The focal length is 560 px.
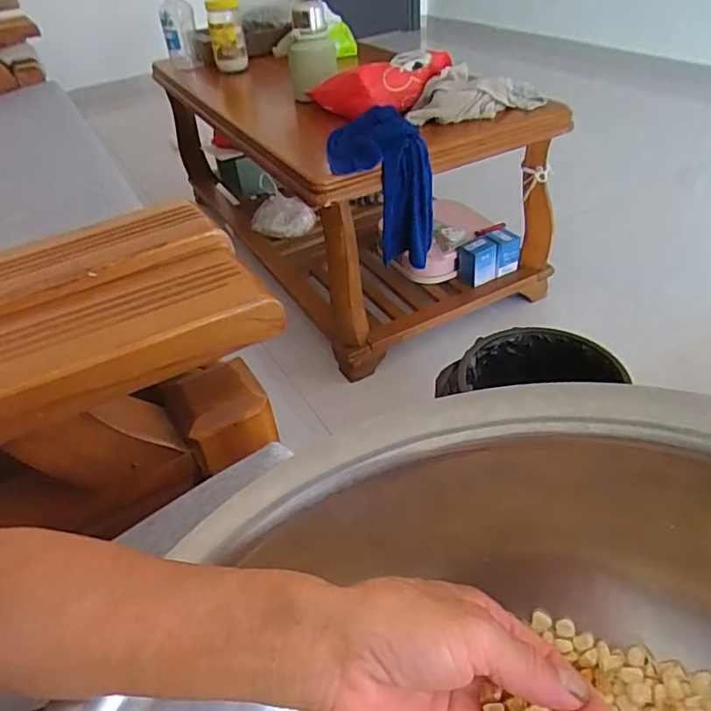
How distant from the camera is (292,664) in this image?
219 millimetres

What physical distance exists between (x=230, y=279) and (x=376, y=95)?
2.388 ft

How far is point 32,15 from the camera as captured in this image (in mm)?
2077

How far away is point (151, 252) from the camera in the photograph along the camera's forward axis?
20.32 inches

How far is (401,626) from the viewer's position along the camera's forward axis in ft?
0.711

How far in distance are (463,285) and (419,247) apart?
0.850 ft

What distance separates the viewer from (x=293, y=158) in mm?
1357

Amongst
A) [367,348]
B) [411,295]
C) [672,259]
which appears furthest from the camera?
[672,259]

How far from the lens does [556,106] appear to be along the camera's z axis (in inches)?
39.10

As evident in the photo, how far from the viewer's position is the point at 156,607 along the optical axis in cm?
23.2

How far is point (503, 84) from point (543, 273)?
41.3cm

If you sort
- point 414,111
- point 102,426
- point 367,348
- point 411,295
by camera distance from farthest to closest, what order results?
point 411,295
point 367,348
point 414,111
point 102,426

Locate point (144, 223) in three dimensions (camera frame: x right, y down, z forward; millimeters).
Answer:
(-205, -129, 550)

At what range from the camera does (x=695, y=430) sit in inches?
10.04

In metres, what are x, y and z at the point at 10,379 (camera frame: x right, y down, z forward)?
(-0.247, 0.017, 0.404)

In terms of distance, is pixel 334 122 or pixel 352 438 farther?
pixel 334 122

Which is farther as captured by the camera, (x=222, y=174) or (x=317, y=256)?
(x=222, y=174)

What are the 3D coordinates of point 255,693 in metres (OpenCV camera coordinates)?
(-0.040, 0.133, 0.222)

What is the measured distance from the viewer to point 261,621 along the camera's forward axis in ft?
0.742

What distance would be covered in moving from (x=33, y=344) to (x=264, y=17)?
152.9 cm

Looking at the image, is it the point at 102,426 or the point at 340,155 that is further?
the point at 340,155

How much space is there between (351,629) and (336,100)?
108.5 centimetres

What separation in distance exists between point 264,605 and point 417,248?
0.857 m
